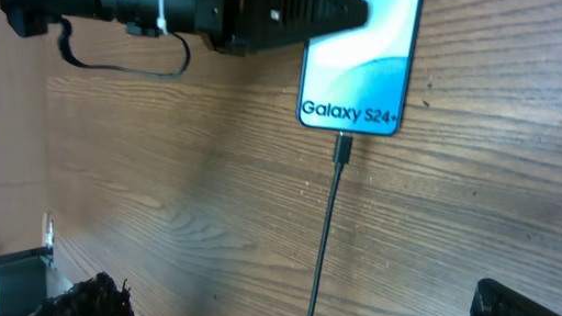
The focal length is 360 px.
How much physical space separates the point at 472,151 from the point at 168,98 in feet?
1.194

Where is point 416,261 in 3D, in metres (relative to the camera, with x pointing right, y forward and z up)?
(0.102, 0.259, -0.078)

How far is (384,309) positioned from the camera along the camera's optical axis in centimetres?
27.9

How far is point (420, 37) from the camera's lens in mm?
247

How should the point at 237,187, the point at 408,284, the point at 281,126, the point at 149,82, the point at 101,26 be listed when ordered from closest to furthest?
the point at 408,284 → the point at 281,126 → the point at 237,187 → the point at 149,82 → the point at 101,26

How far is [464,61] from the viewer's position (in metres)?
0.229

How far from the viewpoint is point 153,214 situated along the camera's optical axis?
1.669 feet

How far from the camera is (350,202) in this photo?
0.294 meters

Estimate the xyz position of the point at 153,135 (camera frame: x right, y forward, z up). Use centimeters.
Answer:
(-17.2, 49.3, 3.0)

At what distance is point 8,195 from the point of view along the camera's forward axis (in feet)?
2.465

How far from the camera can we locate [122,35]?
53.1 cm

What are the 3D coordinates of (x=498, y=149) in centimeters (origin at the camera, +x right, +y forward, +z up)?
(13.9, 21.8, 0.5)

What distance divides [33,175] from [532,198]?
877mm

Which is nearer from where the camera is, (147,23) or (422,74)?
(147,23)

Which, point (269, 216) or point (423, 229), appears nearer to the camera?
point (423, 229)

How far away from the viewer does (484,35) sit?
220 millimetres

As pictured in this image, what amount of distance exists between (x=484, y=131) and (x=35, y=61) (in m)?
0.839

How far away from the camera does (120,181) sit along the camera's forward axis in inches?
22.35

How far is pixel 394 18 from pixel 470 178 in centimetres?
12.2

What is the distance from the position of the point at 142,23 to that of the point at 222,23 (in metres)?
0.057

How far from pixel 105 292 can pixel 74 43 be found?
0.687 m

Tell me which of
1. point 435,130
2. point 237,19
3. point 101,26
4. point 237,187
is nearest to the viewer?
point 237,19

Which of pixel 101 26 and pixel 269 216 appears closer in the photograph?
pixel 269 216
